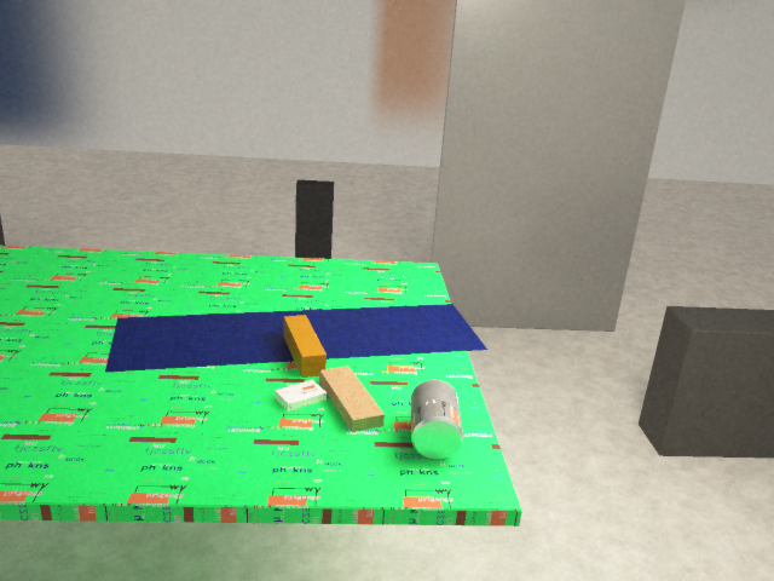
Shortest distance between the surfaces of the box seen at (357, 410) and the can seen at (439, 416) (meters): 0.040 metres
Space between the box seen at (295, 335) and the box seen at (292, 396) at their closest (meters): 0.030 metres
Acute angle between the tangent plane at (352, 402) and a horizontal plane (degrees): 0 degrees
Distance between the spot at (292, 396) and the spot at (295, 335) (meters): 0.159 metres
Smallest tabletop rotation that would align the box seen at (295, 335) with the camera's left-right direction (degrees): 71 degrees
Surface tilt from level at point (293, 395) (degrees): 1 degree
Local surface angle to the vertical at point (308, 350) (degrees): 88 degrees
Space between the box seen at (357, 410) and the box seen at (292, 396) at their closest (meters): 0.007 metres
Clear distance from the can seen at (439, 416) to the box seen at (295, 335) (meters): 0.183 metres
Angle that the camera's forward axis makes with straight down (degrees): 67 degrees
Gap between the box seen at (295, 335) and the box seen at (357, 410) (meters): 0.016 metres
